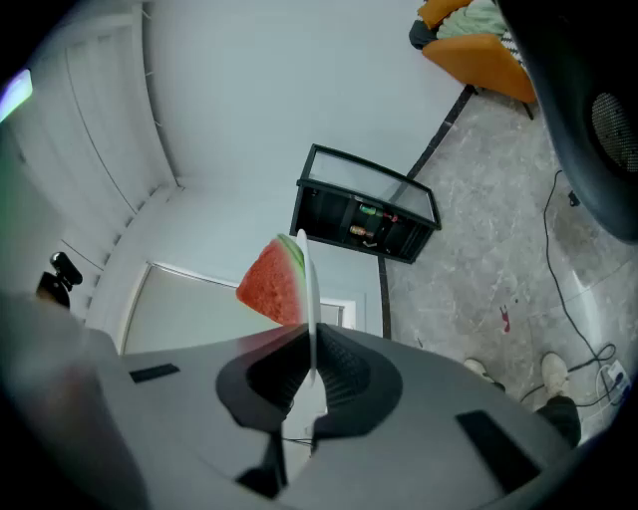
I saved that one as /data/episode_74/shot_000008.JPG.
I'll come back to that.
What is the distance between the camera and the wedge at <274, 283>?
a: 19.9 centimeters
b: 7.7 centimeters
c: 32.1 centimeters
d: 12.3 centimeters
d
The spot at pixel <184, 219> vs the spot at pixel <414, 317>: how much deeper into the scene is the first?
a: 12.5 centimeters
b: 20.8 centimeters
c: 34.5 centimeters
c
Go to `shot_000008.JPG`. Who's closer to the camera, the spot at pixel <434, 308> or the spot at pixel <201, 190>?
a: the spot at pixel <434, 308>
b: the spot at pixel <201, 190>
a
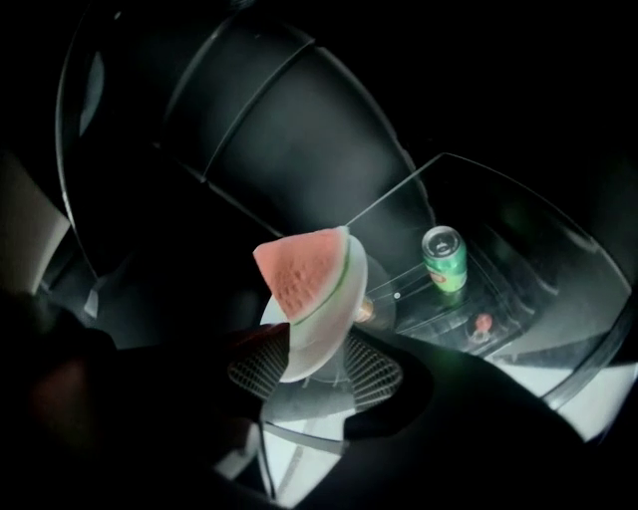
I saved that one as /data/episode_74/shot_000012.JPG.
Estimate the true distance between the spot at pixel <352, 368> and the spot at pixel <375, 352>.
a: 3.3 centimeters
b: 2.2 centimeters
a
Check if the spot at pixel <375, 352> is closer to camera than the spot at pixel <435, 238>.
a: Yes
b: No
a
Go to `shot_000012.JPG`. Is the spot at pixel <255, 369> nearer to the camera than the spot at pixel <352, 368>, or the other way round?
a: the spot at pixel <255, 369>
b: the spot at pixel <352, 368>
a
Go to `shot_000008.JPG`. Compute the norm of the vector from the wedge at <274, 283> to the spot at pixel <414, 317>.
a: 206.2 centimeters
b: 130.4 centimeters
b
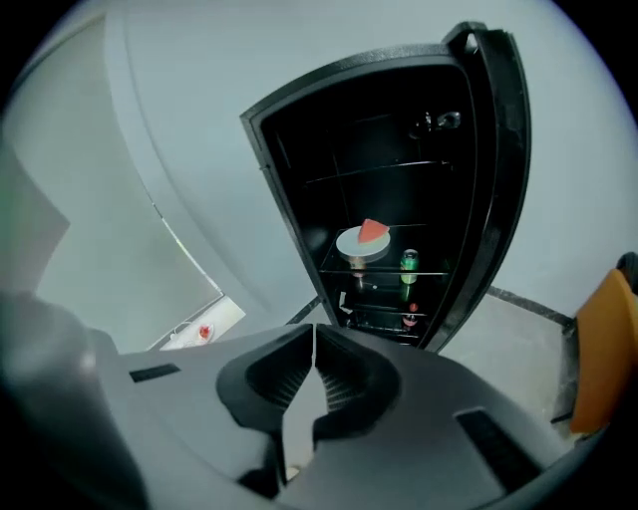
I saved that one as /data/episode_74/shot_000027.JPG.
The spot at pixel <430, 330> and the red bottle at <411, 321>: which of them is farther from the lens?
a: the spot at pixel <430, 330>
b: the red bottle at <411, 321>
b
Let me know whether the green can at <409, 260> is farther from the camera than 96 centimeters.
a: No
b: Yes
a
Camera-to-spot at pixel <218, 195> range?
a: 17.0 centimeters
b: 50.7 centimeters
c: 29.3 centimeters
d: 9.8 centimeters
b
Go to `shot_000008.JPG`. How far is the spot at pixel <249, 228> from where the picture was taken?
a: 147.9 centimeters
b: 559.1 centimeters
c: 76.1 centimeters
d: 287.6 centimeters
a
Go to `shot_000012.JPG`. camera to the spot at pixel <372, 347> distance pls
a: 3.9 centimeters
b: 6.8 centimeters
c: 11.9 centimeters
b
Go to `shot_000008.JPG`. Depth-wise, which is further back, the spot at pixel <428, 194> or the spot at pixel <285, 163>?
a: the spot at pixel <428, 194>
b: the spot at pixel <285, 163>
b
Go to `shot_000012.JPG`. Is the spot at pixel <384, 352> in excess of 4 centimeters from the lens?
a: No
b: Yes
b
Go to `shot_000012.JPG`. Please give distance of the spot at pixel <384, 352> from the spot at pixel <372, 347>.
0.8 centimeters.
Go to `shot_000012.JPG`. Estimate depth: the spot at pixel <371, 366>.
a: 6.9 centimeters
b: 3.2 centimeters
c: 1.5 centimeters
a
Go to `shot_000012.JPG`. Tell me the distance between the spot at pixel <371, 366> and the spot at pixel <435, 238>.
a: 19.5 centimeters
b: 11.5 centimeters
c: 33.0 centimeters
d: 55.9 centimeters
a
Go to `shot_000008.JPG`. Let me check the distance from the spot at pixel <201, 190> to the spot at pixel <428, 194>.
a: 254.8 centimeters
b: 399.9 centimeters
a
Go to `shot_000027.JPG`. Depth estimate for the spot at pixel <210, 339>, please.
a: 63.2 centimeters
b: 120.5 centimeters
a
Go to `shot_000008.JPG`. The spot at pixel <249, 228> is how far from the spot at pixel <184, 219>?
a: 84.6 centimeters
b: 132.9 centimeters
a
